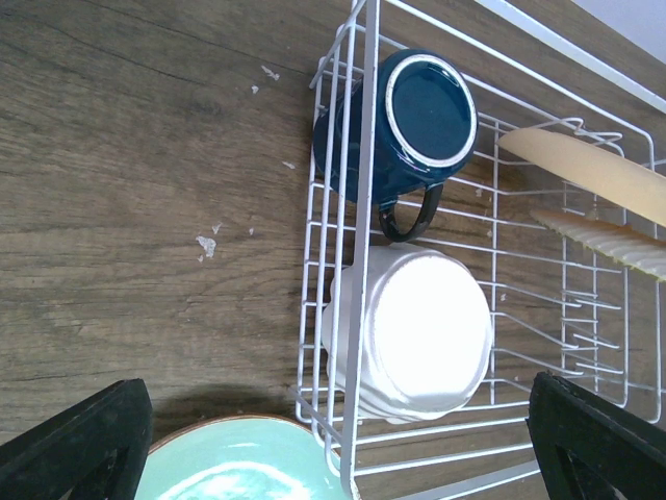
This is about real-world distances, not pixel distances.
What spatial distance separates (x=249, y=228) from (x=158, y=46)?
13.4cm

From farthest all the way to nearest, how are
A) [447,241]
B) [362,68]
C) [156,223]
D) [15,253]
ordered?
[447,241] > [362,68] > [156,223] > [15,253]

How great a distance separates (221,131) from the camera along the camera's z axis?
0.28m

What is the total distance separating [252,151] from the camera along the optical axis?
0.970 feet

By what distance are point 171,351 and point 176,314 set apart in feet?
0.08

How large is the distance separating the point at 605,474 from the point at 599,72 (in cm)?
36.8

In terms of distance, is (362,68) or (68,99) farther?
(362,68)

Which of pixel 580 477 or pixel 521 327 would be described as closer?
pixel 580 477

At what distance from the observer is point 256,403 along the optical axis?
0.28m

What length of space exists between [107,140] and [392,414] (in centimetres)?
25.7

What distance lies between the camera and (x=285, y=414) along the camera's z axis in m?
0.29

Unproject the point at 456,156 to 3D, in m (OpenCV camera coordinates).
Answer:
(0.074, -0.060, 0.255)

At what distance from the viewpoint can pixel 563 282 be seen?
0.47 m

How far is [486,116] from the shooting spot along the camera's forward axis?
0.41 m

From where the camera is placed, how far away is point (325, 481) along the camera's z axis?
286 mm

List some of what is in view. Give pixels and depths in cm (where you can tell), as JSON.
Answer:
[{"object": "mint-green plate", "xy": [244, 464], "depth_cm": 26.1}, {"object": "dark blue mug", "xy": [411, 125], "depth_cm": 24.3}, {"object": "white ribbed dish", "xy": [416, 332], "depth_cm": 28.1}, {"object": "white wire dish rack", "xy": [335, 219]}, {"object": "pale wavy-edged plate", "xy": [609, 242], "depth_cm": 30.2}, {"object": "orange-yellow plate", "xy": [588, 172], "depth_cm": 30.8}]

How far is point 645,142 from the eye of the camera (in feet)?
1.97

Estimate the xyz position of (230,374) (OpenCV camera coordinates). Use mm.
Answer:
(-73, 82, 276)
